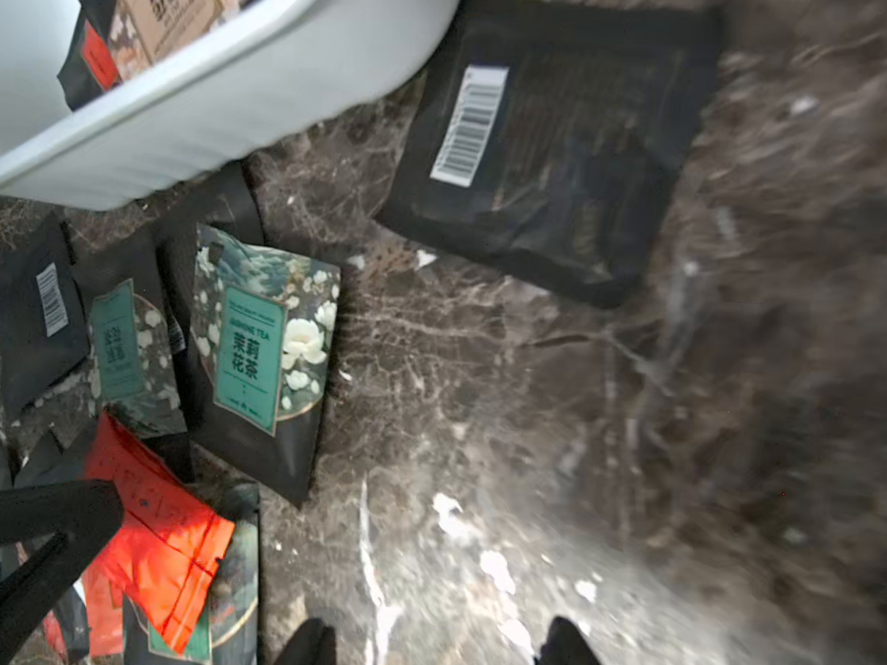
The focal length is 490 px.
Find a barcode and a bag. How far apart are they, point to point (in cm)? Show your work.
Barcode: pixel (482, 88), depth ≈ 16.1 cm
Bag: pixel (555, 125), depth ≈ 15.0 cm
Difference across the image ≈ 2.6 cm
Depth difference = 16.1 - 15.0 = 1.1 cm
Straight-line distance = √(difference across the image² + depth difference²) = √(2.6² + 1.1²) = 2.8 cm
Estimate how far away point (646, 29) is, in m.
0.140
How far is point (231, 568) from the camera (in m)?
0.200
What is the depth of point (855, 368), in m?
0.120
